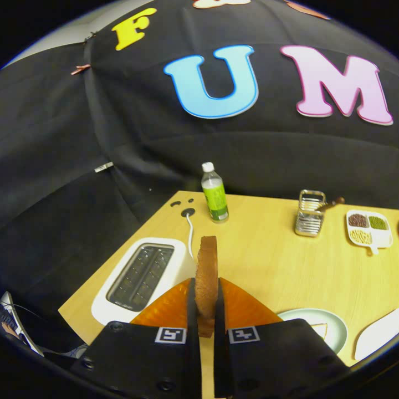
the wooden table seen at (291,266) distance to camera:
359 millimeters
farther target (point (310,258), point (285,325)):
point (310,258)
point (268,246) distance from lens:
439 millimeters
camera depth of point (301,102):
403 millimeters
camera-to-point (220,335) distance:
66 millimeters
